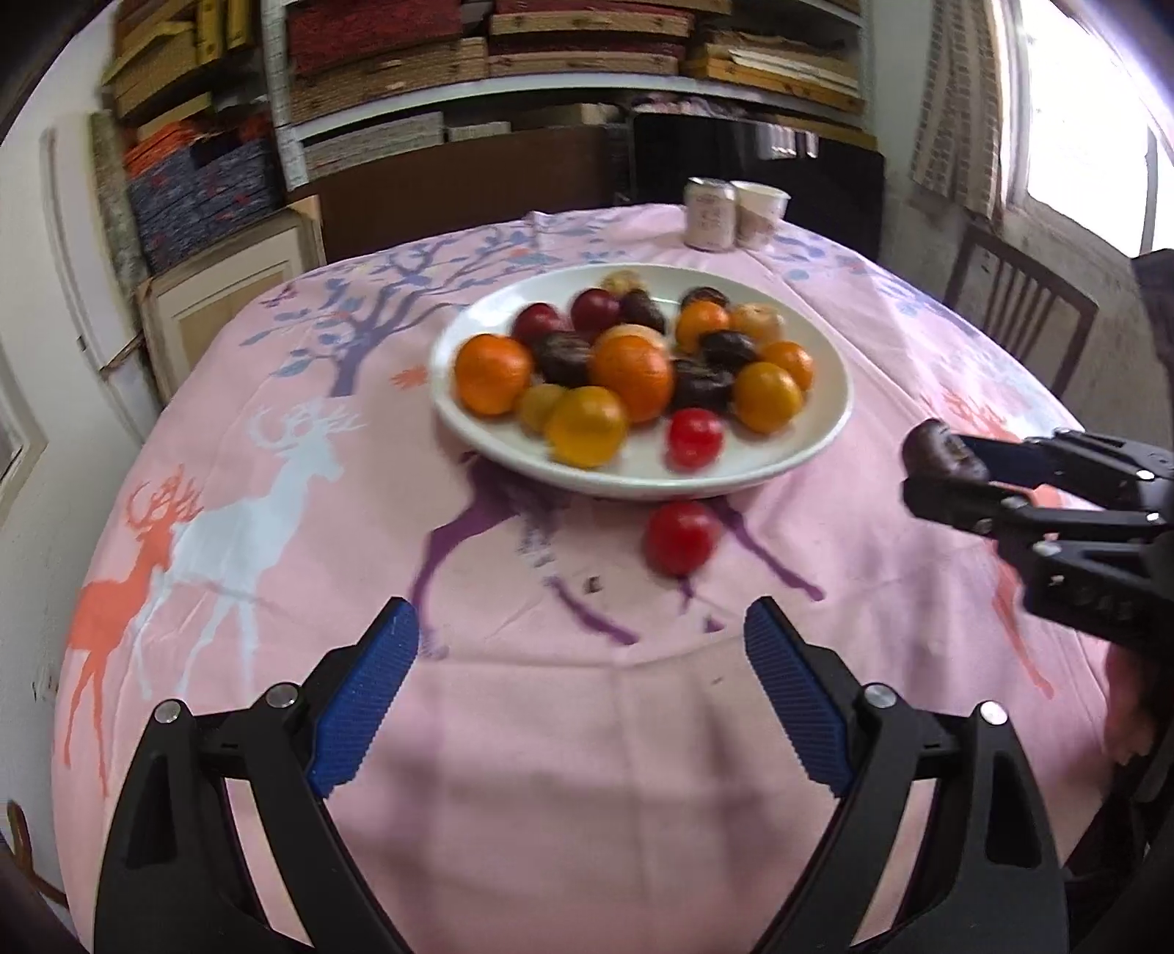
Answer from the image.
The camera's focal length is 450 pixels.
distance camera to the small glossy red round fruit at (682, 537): 173 mm
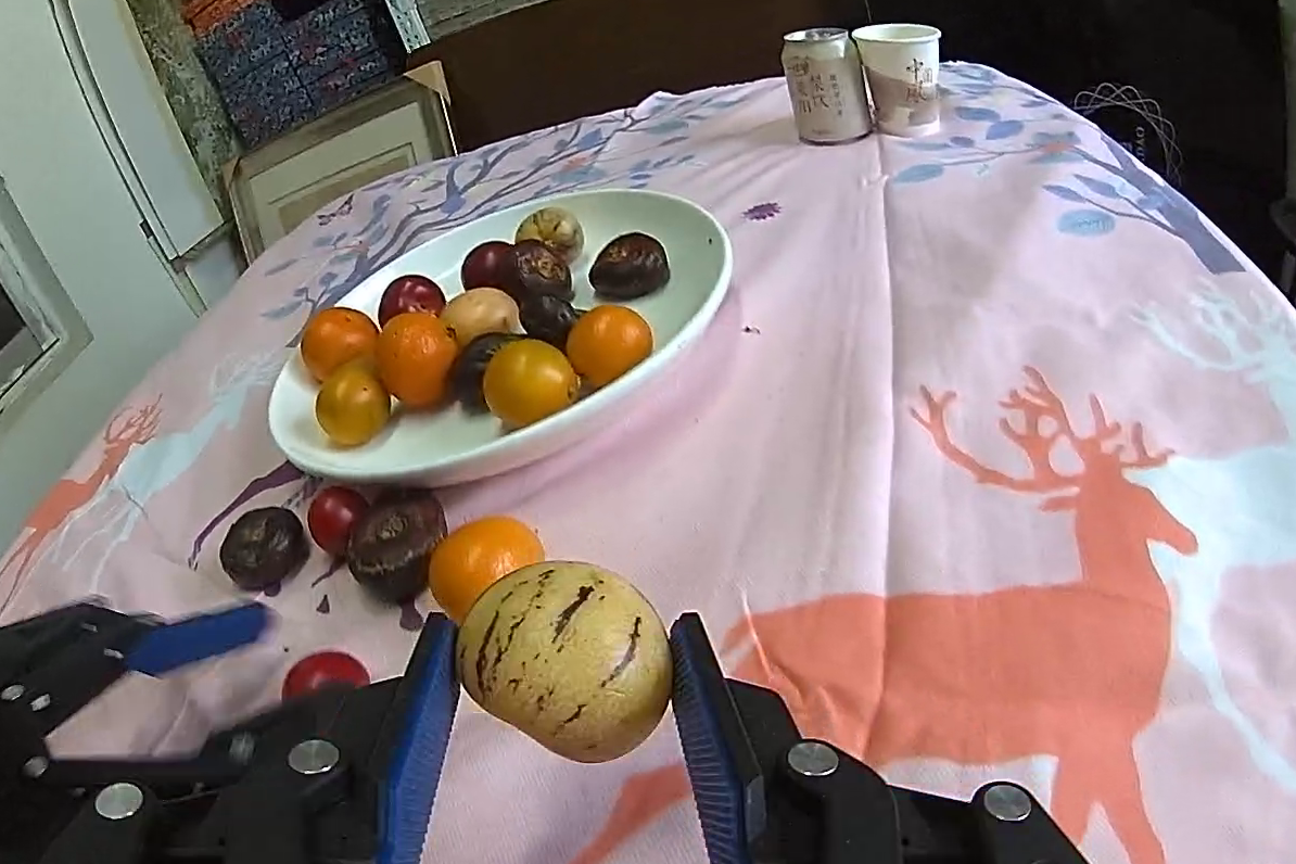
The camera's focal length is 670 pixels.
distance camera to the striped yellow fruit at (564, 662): 106 mm
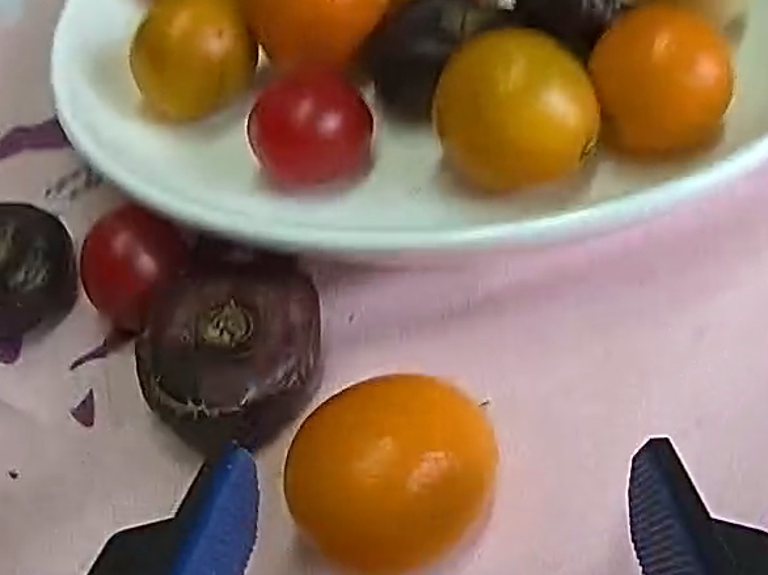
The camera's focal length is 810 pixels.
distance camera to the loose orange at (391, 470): 137 mm
